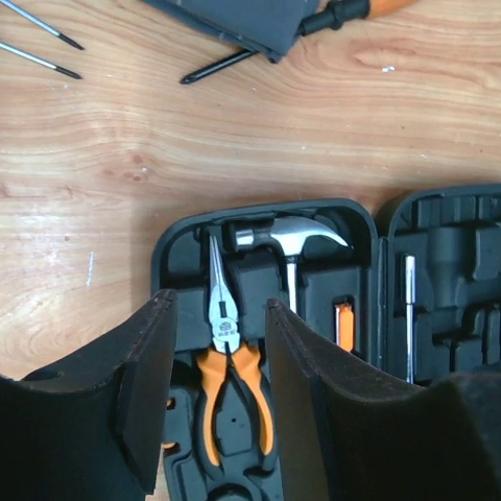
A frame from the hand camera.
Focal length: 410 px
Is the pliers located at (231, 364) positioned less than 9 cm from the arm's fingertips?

No

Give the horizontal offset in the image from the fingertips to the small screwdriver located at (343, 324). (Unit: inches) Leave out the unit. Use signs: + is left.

-3.1

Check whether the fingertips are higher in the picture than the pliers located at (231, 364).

Yes

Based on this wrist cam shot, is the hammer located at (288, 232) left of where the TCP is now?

No

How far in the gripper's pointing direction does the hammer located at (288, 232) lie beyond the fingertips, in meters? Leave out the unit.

0.089

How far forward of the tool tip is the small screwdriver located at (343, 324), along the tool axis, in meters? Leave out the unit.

0.055

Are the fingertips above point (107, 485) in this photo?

Yes

